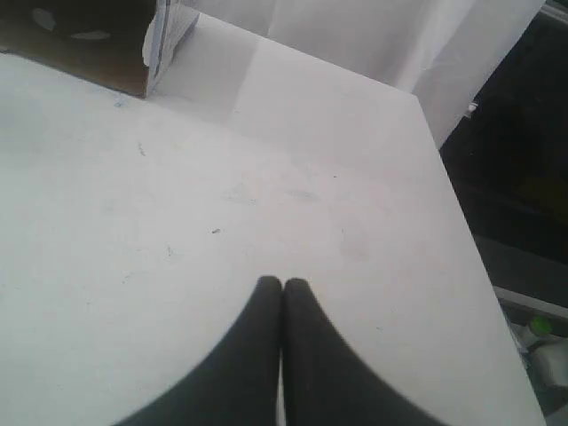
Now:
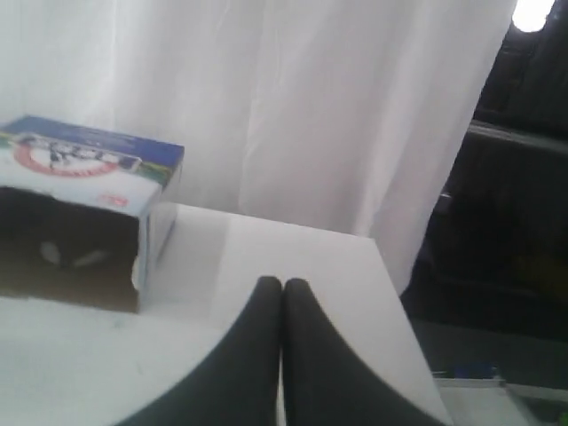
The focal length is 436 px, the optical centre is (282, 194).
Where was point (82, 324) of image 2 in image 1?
[77, 95]
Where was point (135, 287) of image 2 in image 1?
[145, 64]
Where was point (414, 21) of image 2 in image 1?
out of view
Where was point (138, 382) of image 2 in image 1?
[141, 166]
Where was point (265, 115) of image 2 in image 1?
out of view
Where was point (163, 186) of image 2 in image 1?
out of view
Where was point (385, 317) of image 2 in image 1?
[423, 170]
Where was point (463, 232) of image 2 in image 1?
[482, 142]
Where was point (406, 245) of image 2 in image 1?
[444, 119]
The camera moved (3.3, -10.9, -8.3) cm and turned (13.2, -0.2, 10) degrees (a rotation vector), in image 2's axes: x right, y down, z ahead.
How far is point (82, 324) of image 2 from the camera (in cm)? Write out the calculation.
In image 1: (77, 95)
Lens distortion: small
With the camera's turn undone = (77, 95) rotated by (-13.2, 0.2, -10) degrees = (77, 233)
Disparity in y = 233 - 324 = -91 px
Pixels from centre = 233 - 194 = 39 px
Depth = (focal length * move down - pixels from centre * move ahead) / disparity = (436 * (-10.9) - 39 * (-8.3)) / (-91) = (-4752.4 - (-323.7)) / (-91) = -4428.7 / (-91) = 48.7 cm
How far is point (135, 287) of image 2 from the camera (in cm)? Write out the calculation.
In image 1: (145, 64)
Lens distortion: small
With the camera's turn undone = (145, 64) rotated by (-13.2, 0.2, -10) degrees = (140, 192)
Disparity in y = 192 - 287 = -95 px
Pixels from centre = 192 - 194 = -2 px
Depth = (focal length * move down - pixels from centre * move ahead) / disparity = (436 * (-10.9) - (-2) * (-8.3)) / (-95) = (-4752.4 - 16.6) / (-95) = -4769 / (-95) = 50.2 cm
